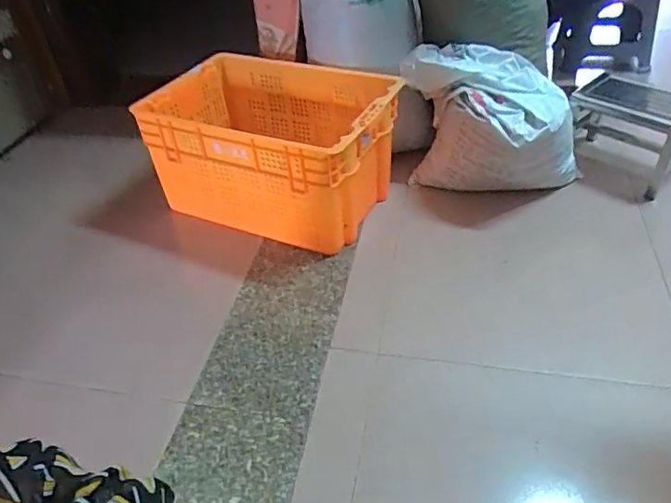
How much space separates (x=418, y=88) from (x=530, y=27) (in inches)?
15.51

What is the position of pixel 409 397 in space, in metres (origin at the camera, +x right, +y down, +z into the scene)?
(0.146, 0.287, 1.073)

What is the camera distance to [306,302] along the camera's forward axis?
1269 millimetres

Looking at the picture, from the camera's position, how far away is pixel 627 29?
2301 mm

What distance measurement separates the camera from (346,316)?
122.1 cm

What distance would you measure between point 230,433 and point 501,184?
0.958m

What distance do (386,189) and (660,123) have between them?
72.9 centimetres

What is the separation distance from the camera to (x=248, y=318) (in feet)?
4.139

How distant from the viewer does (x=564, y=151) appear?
146.1cm

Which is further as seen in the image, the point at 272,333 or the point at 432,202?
the point at 432,202

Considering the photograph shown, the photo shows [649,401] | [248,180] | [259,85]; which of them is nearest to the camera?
[649,401]

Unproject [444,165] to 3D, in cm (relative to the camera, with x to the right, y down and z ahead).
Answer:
(30.2, -23.9, 150.8)

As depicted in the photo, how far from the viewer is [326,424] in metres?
1.063

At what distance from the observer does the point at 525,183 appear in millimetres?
1518

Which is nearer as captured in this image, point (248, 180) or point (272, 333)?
point (272, 333)

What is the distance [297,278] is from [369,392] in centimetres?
36.0

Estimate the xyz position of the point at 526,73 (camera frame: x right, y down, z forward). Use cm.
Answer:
(52.9, -49.4, 150.7)

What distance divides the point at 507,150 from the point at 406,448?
0.770m

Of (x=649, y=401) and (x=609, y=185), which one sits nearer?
(x=649, y=401)

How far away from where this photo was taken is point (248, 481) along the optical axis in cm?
94.8

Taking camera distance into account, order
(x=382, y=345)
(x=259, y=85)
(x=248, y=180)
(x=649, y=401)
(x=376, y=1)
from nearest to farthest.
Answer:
(x=649, y=401)
(x=382, y=345)
(x=248, y=180)
(x=376, y=1)
(x=259, y=85)

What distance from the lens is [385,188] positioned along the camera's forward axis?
1525 mm

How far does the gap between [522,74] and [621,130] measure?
37.9 centimetres
